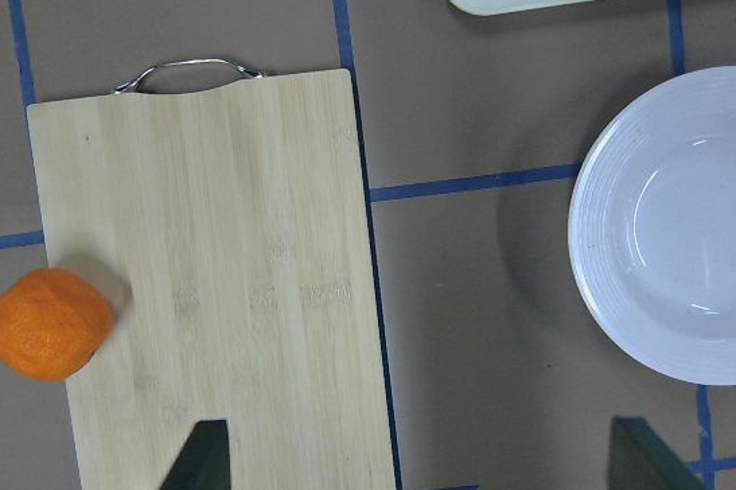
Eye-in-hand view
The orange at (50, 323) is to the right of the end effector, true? no
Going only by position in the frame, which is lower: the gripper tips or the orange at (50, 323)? the gripper tips
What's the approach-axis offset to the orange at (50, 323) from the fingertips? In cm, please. 25.0
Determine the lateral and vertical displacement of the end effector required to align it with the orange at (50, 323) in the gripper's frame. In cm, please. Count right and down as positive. [-22.4, +4.6]
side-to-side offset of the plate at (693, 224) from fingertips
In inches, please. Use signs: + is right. +8.9
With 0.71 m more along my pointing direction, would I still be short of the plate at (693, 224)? no
